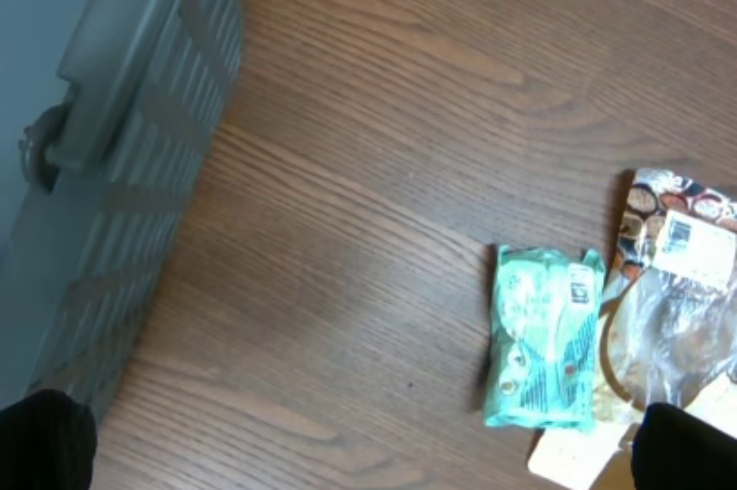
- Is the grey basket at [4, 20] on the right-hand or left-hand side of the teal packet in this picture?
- Left.
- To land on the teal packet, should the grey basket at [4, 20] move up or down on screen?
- Down.
